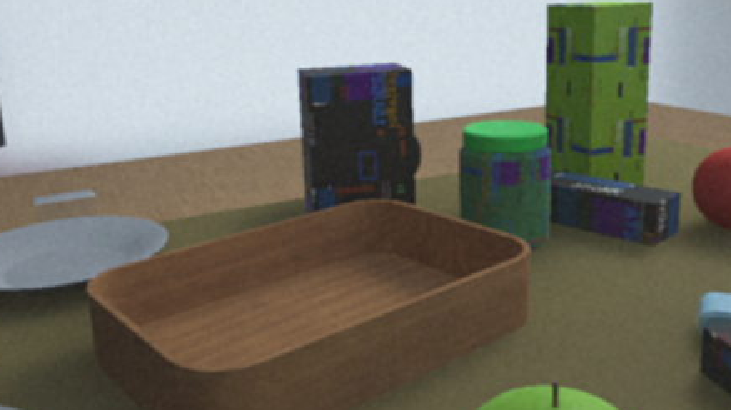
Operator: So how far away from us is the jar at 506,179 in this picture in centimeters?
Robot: 62.6
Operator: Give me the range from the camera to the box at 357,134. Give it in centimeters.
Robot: 65.3
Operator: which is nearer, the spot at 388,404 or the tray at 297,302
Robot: spot at 388,404
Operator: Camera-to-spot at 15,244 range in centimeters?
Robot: 68.1
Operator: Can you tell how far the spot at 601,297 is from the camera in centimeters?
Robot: 56.0
